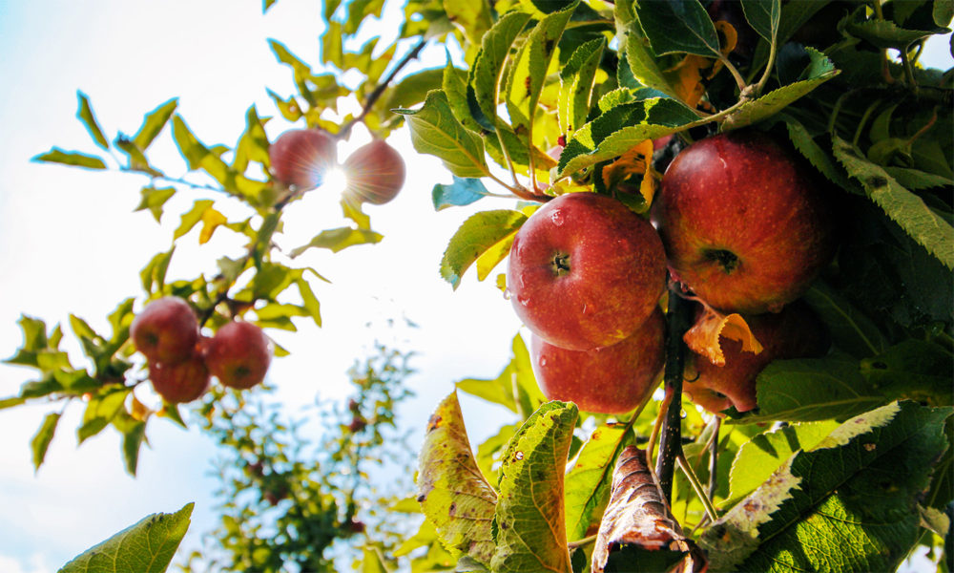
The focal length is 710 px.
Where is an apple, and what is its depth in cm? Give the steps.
Pixel: (744, 222)
Opposite edges: (687, 148), (799, 295)
Size in pixels = sqrt((799 - 687)^2 + (295 - 148)^2) = 185 px
Real size ≈ 8.2 cm
Depth = focal length * real size / size in pixels = 710 * 8.2 / 185 = 31.5 cm
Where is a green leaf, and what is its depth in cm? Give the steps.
Pixel: (454, 484)
Opposite edges: (441, 402), (475, 559)
Size in pixels = sqrt((475 - 441)^2 + (559 - 402)^2) = 161 px
Real size ≈ 6.5 cm
Depth = focal length * real size / size in pixels = 710 * 6.5 / 161 = 28.7 cm
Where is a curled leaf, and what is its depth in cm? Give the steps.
Pixel: (717, 329)
Opposite edges: (685, 334), (755, 336)
Size in pixels = sqrt((755 - 685)^2 + (336 - 334)^2) = 70 px
Real size ≈ 3.1 cm
Depth = focal length * real size / size in pixels = 710 * 3.1 / 70 = 31.4 cm
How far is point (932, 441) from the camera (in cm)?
22.6
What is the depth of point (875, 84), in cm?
33.5
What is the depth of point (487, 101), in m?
0.346
